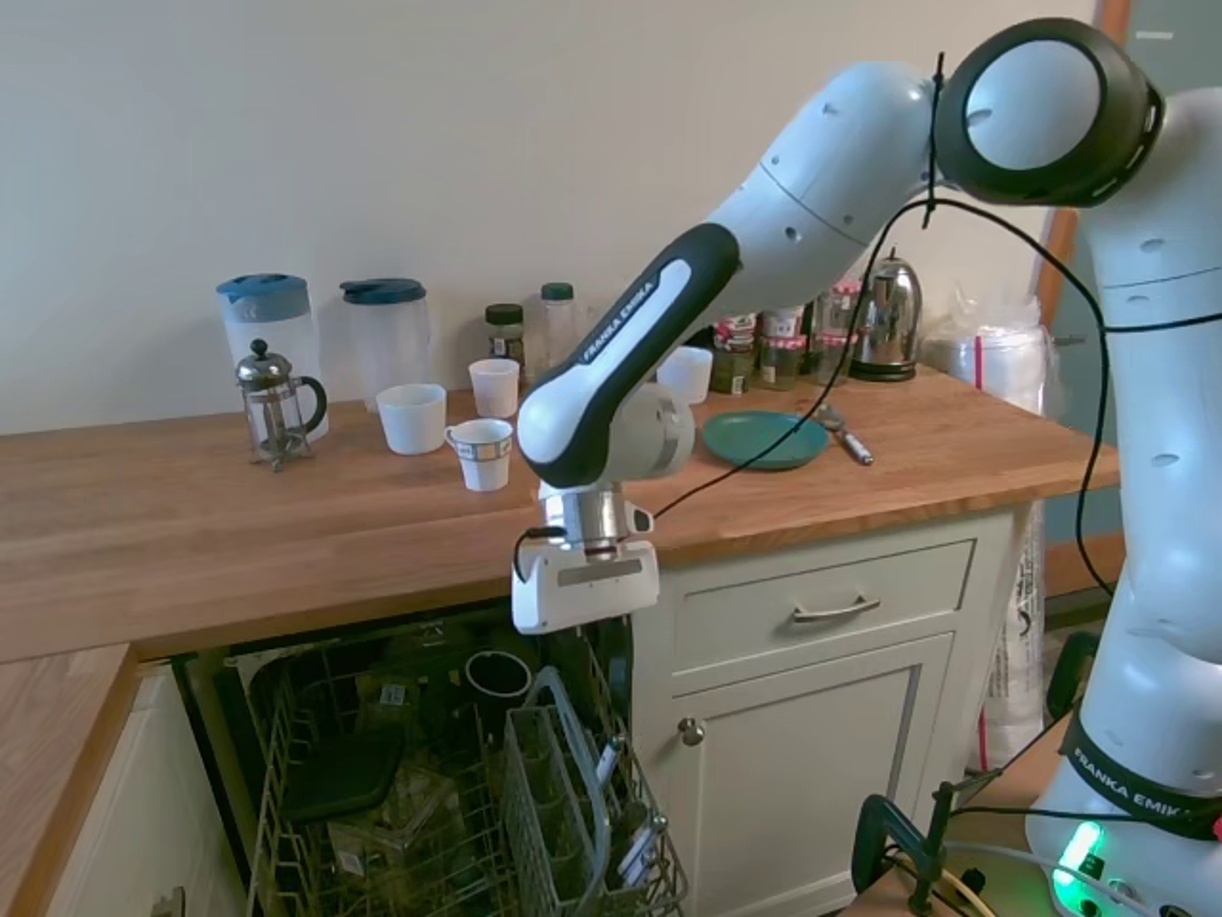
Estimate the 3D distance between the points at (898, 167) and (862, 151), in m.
0.030
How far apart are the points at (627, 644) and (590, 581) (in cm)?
9.0
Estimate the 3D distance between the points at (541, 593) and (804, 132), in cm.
43.6
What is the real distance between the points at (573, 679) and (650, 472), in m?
0.218
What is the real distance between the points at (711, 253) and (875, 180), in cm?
12.5
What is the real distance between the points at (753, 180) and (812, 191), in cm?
5.3
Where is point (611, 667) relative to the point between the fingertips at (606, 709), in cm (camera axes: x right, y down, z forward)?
0.6, -3.6, 2.4
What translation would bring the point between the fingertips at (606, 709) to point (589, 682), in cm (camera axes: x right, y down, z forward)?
-1.6, -3.5, -2.9
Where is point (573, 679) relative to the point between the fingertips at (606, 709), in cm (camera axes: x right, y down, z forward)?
-3.1, -3.7, -2.1
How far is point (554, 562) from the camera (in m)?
0.711
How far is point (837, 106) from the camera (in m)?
0.538
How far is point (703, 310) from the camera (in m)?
0.579
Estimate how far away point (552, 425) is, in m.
0.626
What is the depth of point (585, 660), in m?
0.733
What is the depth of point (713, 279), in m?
0.565
